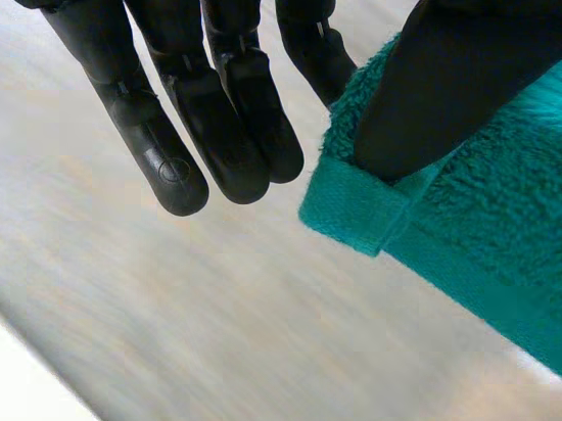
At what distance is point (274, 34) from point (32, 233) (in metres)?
0.438

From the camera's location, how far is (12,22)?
59.4cm

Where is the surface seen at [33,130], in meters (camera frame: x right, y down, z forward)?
(-0.356, -0.116, 0.579)

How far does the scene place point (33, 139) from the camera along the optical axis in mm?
578

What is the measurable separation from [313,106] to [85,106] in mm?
323

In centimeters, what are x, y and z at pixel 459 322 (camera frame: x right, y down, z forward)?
(22.1, 13.8, 49.0)

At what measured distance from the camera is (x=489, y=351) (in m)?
0.484

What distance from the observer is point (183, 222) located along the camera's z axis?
54.2cm

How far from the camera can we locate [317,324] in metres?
0.512

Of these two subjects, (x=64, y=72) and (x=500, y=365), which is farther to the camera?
(x=64, y=72)

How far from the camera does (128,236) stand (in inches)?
21.71

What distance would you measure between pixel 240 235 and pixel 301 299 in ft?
0.379

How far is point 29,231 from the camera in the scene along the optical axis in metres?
0.571

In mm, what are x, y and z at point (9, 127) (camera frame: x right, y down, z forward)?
(-393, -121, 584)

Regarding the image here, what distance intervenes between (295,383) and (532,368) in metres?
0.289

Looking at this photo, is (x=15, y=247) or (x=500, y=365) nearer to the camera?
(x=500, y=365)

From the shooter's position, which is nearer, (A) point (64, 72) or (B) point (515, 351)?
(B) point (515, 351)

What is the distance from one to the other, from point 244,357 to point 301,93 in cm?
35.4

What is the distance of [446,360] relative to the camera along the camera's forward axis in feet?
1.607

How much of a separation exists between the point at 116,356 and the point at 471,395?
45.9 cm

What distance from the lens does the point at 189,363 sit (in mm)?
531
